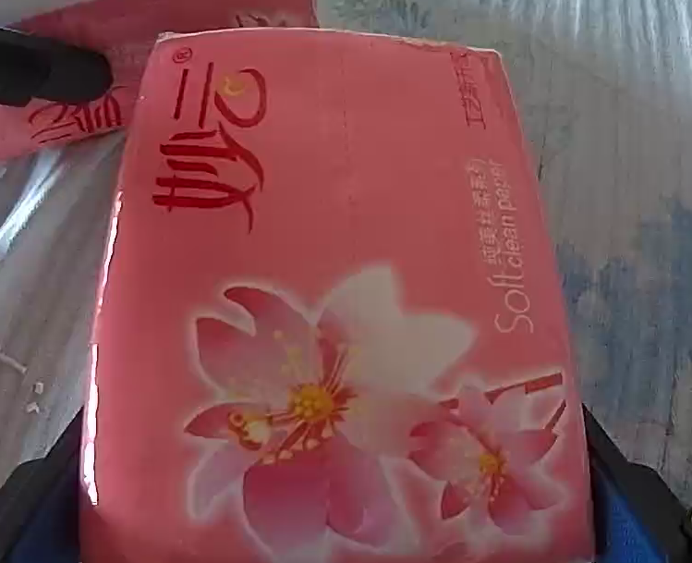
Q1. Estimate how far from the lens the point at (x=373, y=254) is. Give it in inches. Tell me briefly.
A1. Measured from the camera, the point at (x=373, y=254) is 4 in away.

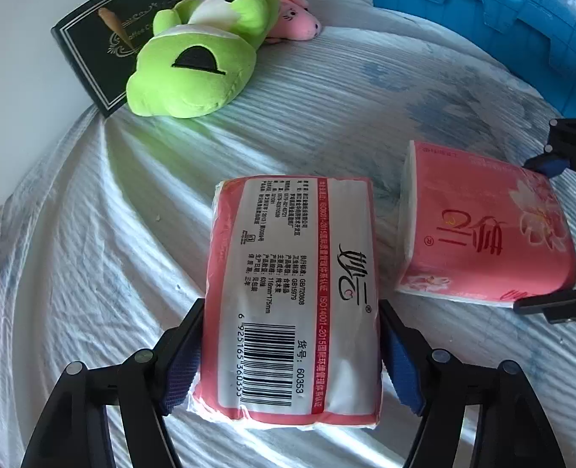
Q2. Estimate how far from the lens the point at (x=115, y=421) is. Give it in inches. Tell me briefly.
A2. Measured from the camera, the point at (x=115, y=421) is 5 in away.

